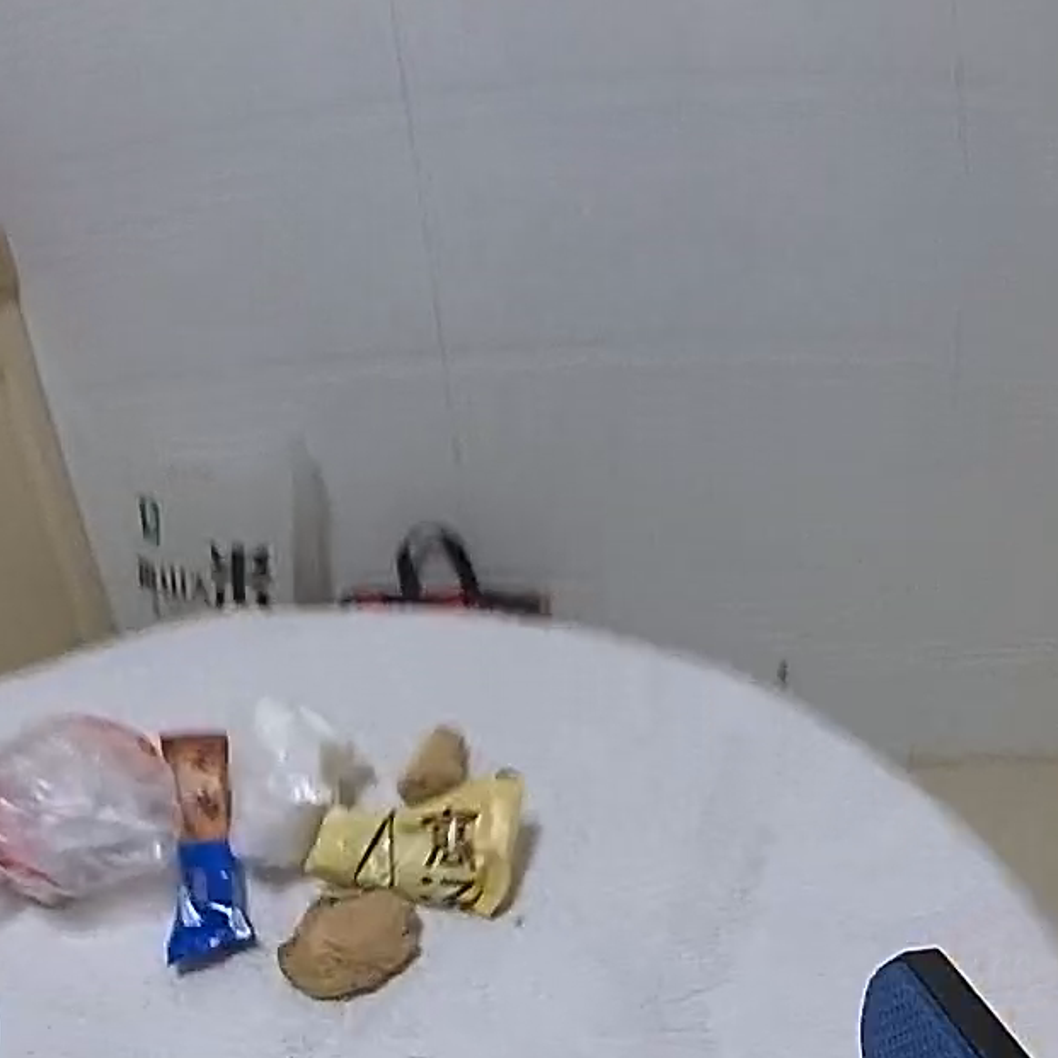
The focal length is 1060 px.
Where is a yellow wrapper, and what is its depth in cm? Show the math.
Pixel: (447, 847)
Opposite edges: (329, 812), (514, 848)
Span in pixels = sqrt((514 - 329)**2 + (848 - 812)**2) = 188 px
Physical span ~ 6.4 cm
Depth = focal length * physical span / span in pixels = 1060 * 6.4 / 188 = 36.1 cm
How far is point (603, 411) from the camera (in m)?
1.14
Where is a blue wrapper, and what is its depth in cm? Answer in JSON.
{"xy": [210, 924], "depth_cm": 33.6}
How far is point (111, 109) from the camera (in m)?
1.03
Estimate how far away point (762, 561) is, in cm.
120.9
